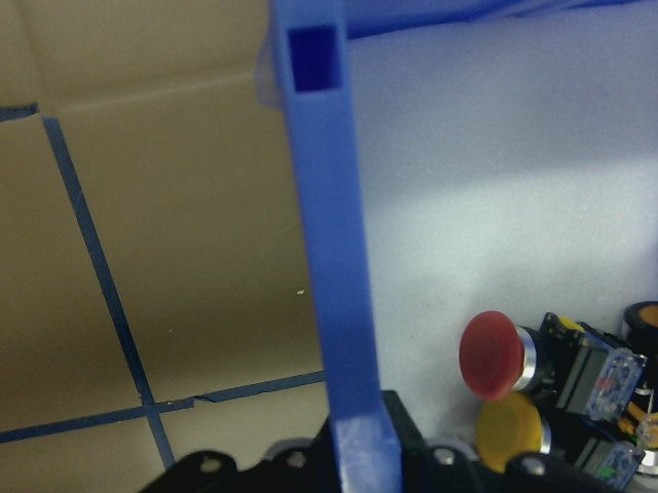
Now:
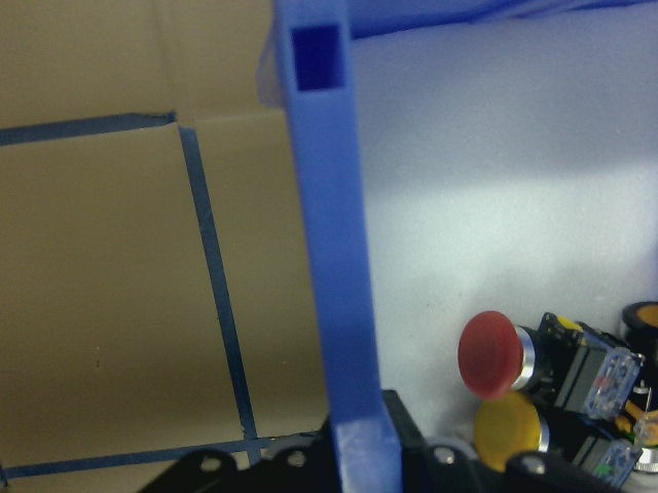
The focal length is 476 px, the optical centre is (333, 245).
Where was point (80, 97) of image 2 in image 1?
out of view
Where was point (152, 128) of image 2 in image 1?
[17, 120]
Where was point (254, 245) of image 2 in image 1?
[126, 223]
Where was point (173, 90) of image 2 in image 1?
[32, 84]
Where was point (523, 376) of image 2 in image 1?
moved
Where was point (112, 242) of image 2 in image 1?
out of view
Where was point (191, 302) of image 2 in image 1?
[75, 280]
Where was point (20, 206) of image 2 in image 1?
out of view
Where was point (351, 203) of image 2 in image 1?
moved
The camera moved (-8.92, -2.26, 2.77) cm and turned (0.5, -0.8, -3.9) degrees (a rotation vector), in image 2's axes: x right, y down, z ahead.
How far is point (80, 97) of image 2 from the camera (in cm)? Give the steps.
In image 1: out of view, so can't triangulate
Estimated depth ≈ 28.5 cm
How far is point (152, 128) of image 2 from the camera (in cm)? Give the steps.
In image 1: (17, 120)
Lens distortion: small
Without the rotation = (17, 120) rotated by (-0.5, 0.8, 3.9) degrees = (36, 105)
Shift in x = 36 − 152 = -116 px
Pixels from centre = 36 − 333 = -297 px
Depth = (focal length × move right − pixels from centre × move ahead) / shift = (476 × (-8.92) − (-297) × 2.77) / (-116) = (-4245.92 − (-822.69)) / (-116) = -3423.23 / (-116) = 29.5 cm
